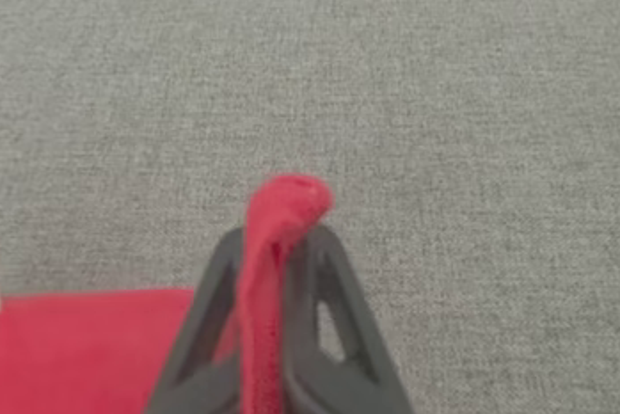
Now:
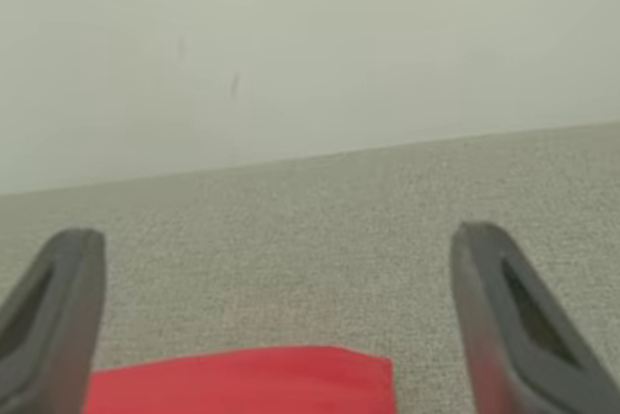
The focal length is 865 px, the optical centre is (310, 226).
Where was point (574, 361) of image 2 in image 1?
on the gripper
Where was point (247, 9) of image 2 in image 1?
out of view
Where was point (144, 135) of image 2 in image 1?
out of view
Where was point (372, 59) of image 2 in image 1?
out of view
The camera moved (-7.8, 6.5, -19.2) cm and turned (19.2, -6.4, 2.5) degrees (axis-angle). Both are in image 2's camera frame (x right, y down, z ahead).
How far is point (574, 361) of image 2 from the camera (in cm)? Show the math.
Same point in image 1: it moves with the camera, so can't triangulate
Depth ≈ 8.8 cm
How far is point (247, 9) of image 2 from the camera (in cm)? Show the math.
Same point in image 1: out of view, so can't triangulate
Depth ≈ 61.5 cm
